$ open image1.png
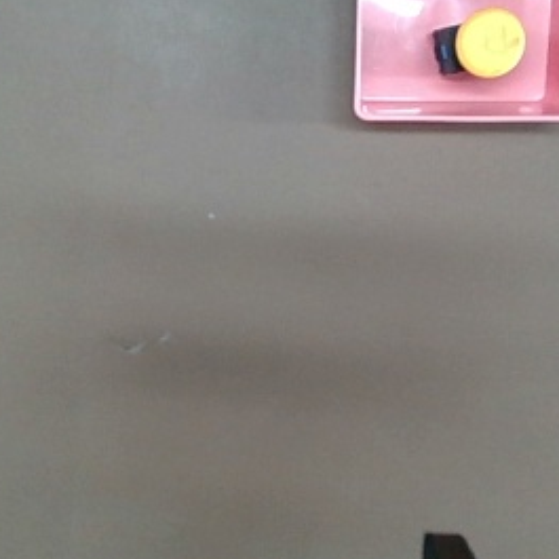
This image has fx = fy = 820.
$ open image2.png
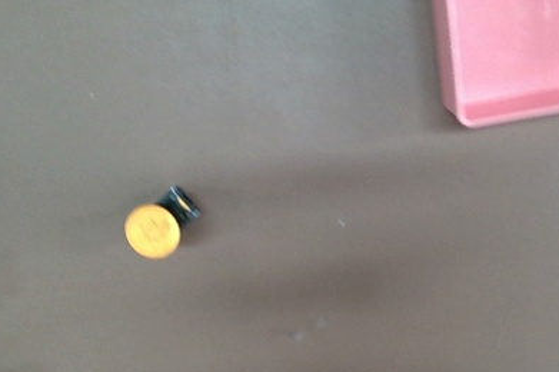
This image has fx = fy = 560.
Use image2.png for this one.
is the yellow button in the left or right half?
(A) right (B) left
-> (B)
